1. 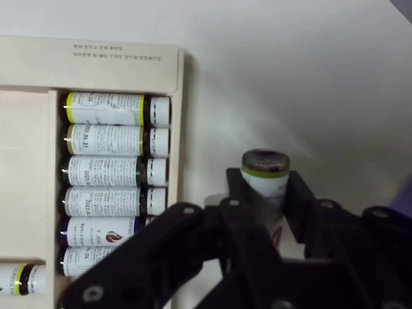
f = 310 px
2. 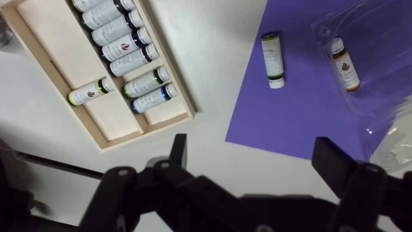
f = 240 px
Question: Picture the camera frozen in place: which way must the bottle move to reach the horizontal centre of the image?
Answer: Left.

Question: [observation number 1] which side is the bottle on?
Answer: Left.

